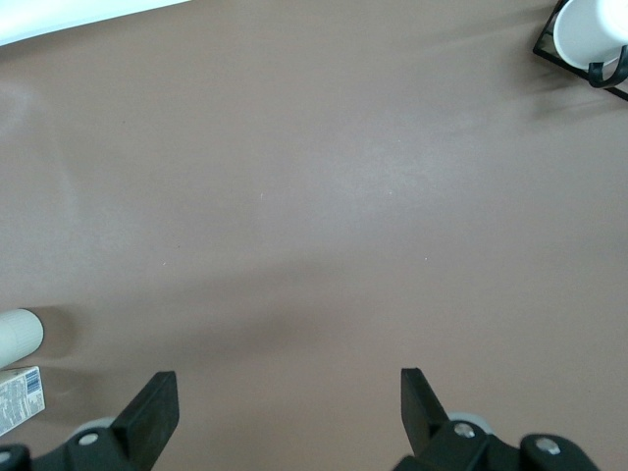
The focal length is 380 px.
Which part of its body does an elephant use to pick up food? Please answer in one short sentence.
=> An elephant uses its trunk to pick up food.
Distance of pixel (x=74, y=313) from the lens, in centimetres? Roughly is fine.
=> About 60 centimetres.
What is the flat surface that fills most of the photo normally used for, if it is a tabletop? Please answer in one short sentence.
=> A tabletop is normally used for placing and working with objects.
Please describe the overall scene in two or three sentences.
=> The photo shows a mostly empty, smooth greyish-brown surface with soft shadows and reflections. Two black gripper fingers extend in from the bottom edge, while a white rounded object and a small printed package are partly visible at the left. In the upper right corner, a white object with a black loop rests by a dark frame, and a bright white shape crosses the upper left corner.
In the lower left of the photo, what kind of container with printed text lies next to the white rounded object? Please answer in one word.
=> Box
